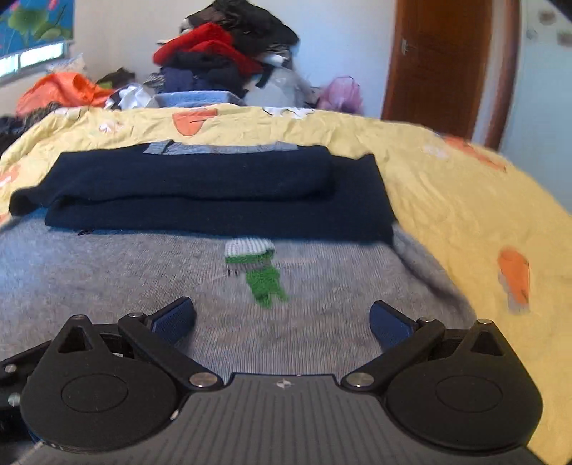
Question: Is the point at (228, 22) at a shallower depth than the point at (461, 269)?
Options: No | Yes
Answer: No

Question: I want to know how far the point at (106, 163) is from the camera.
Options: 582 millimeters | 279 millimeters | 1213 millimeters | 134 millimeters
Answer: 279 millimeters

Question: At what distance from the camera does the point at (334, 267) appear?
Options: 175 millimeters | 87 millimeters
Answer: 175 millimeters

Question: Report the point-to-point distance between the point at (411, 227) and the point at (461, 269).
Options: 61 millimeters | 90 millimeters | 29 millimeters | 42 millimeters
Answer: 61 millimeters

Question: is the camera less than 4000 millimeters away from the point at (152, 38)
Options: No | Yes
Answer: Yes

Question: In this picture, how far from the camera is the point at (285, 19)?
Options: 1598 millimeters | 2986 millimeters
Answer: 1598 millimeters

